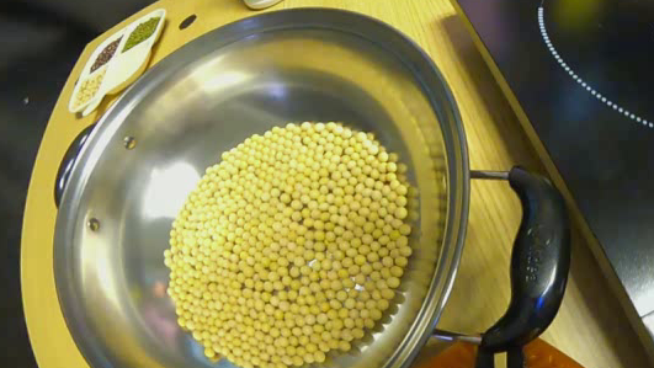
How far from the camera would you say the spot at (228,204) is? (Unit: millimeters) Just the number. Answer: 267
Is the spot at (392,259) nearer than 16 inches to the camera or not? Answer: yes
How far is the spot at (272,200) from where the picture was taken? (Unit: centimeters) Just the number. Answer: 25.5
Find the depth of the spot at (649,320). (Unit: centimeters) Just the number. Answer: 10.9
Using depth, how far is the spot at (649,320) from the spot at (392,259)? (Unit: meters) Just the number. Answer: 0.131
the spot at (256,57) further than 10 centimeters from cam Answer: yes
